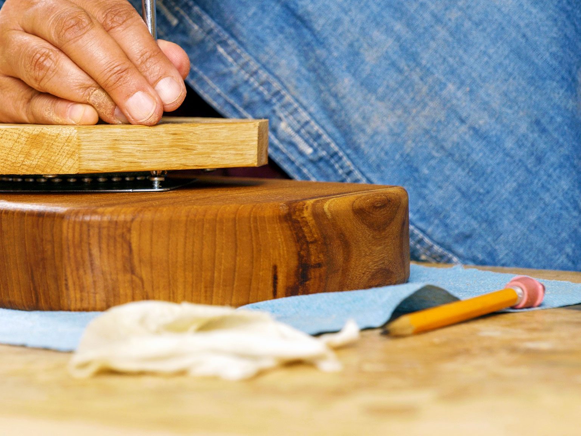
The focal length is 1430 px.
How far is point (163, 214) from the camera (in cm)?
83.0
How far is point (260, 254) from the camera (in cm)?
84.9
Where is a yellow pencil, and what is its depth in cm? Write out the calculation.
Position in the image: (470, 307)
Endpoints: (383, 330), (545, 287)
Span in the image = √((545 - 383)² + (330 - 287)²) = 168 px
Real span ≈ 9.4 cm
Depth = focal length × real span / span in the image = 1430 × 9.4 / 168 = 80.0 cm
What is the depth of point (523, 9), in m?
1.11
